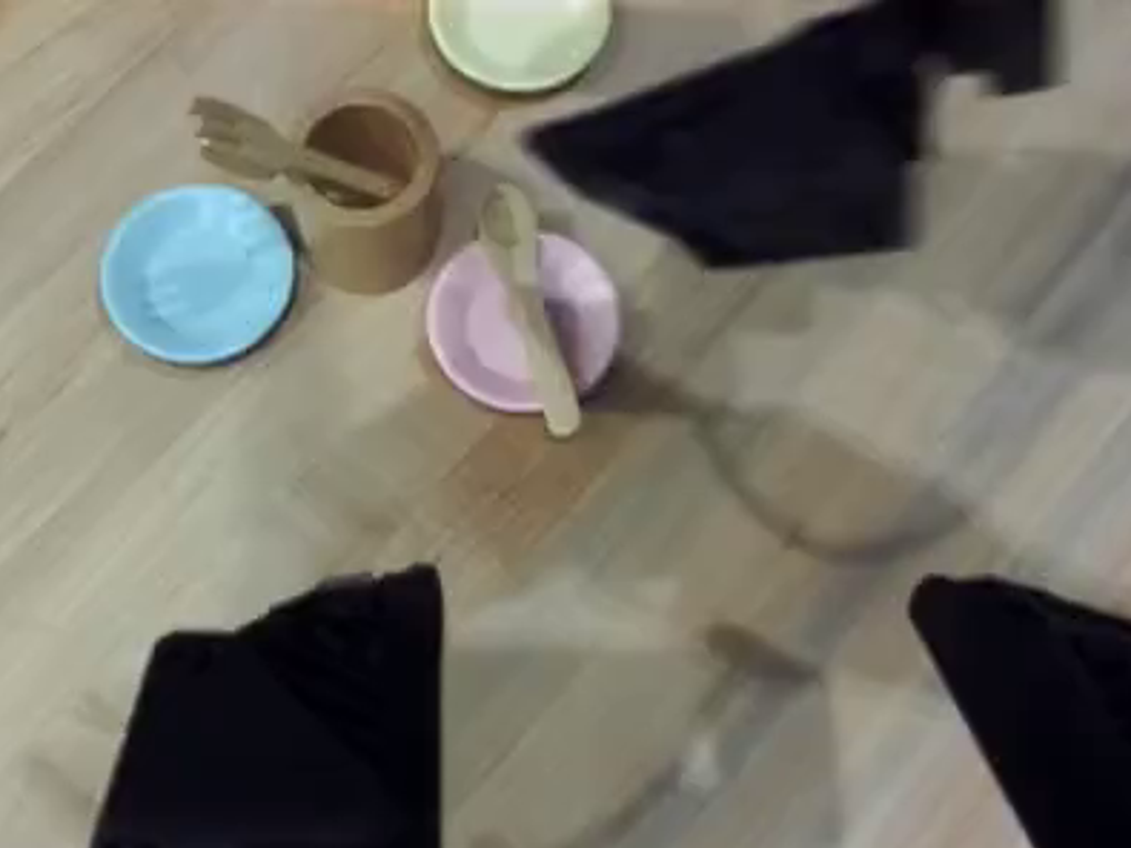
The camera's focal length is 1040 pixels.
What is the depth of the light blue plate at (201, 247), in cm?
42.8
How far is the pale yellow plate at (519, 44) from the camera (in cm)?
45.7
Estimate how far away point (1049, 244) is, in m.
0.446
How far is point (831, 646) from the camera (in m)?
0.408
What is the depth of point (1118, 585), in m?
0.414
